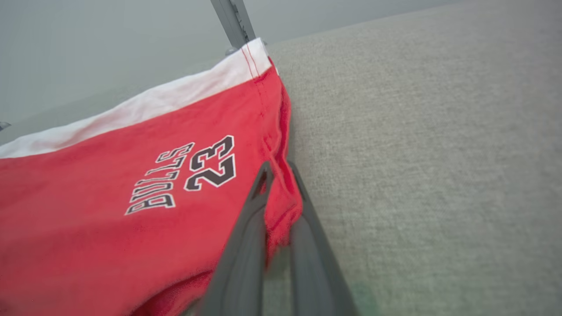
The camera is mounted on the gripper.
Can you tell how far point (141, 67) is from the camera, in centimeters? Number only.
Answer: 55.6
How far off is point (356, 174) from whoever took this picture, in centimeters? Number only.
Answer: 11.0
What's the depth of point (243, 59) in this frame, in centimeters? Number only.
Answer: 16.2
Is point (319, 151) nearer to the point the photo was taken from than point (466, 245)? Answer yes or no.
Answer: no
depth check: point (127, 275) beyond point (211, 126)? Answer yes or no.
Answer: no
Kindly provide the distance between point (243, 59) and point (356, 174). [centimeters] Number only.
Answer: 11.9
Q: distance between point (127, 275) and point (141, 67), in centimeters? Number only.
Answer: 61.8
